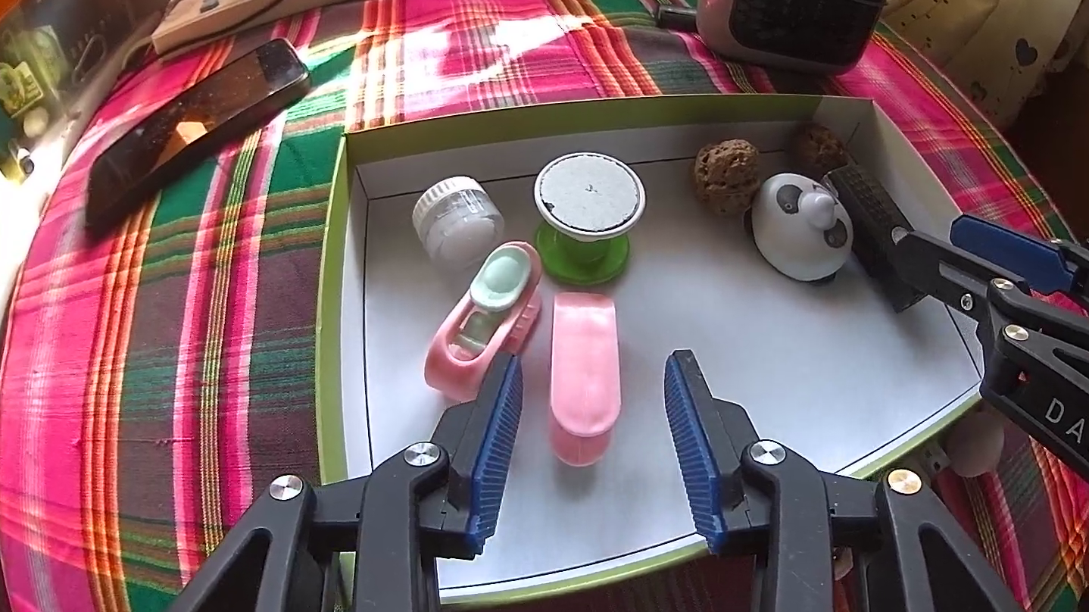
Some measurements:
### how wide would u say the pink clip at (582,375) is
approx. 18 mm

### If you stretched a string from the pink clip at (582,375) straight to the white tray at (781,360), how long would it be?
approx. 77 mm

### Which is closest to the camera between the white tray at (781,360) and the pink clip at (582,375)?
the pink clip

